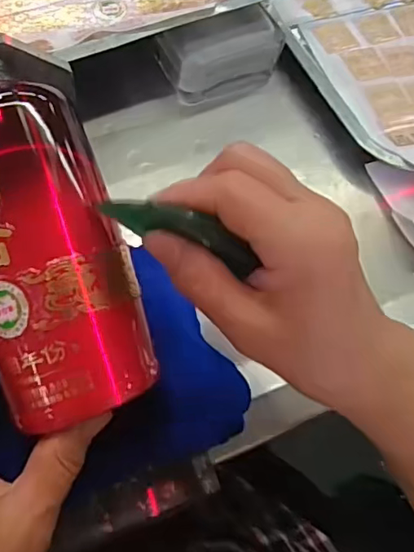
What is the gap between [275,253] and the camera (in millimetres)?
212

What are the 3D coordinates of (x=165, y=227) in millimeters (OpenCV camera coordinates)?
(-19, -22, 228)

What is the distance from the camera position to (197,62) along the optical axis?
38.1 cm

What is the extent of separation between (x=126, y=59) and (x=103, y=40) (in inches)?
1.96

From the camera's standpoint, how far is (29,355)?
0.778 ft

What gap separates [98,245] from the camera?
249 mm

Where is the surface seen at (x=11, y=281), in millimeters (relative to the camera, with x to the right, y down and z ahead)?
(-88, 2, 233)

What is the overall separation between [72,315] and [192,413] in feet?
0.34

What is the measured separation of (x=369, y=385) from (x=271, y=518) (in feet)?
0.83

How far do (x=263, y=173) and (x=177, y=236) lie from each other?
1.79 inches

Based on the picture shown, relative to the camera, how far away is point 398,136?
1.443ft

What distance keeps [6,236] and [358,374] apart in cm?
15.8

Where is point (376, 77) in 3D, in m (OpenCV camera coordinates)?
(0.148, -0.176, 0.466)

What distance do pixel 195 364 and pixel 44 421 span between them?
9.2 cm

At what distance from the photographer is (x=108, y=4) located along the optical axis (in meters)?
0.39

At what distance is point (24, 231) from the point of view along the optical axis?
233 millimetres

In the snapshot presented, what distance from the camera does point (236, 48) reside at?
39.6 centimetres

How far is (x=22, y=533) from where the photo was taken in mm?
237
